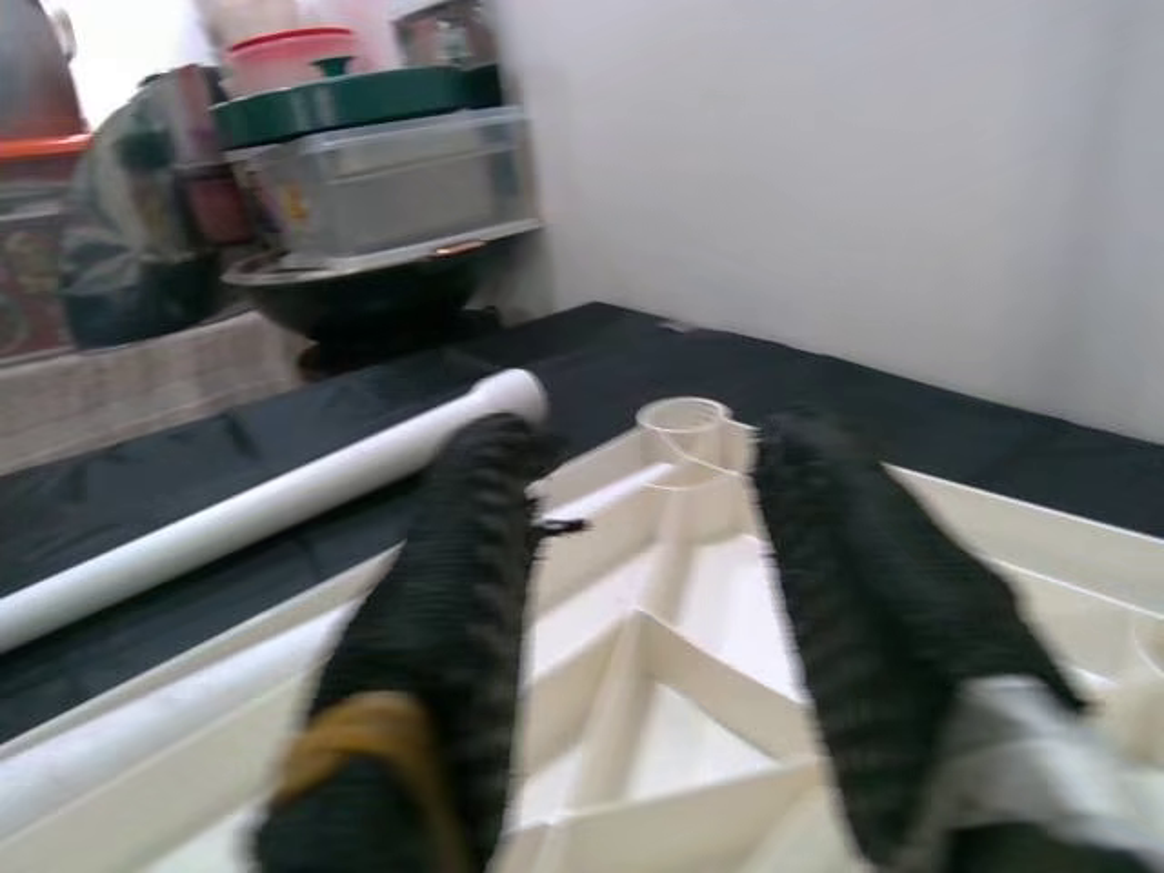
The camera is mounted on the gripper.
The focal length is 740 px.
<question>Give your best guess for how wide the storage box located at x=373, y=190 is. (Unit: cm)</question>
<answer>Approximately 14 cm</answer>
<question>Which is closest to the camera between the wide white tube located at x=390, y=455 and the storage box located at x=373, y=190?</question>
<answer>The wide white tube</answer>
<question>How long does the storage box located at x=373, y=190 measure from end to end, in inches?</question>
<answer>Approximately 14 in</answer>
